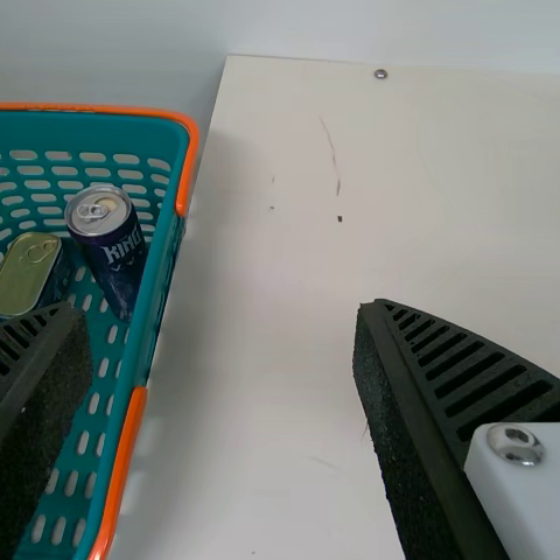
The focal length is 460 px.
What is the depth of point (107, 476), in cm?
21.9
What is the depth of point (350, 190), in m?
0.402
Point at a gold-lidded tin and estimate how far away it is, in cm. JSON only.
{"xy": [34, 273], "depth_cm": 46.9}
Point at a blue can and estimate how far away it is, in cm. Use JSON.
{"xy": [102, 216], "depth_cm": 37.2}
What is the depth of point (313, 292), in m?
0.347
